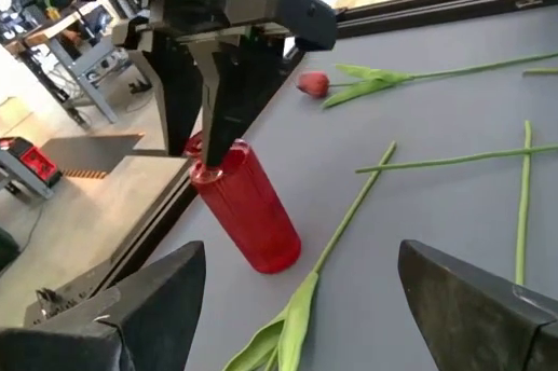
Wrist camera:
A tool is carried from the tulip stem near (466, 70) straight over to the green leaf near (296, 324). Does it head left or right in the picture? left
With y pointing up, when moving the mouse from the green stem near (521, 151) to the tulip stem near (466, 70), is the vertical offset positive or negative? positive
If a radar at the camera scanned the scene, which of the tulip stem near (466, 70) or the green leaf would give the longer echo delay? the tulip stem
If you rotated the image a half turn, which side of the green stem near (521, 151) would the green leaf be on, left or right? right
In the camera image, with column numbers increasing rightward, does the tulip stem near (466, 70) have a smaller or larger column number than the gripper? larger
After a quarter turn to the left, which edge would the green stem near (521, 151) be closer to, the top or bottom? top
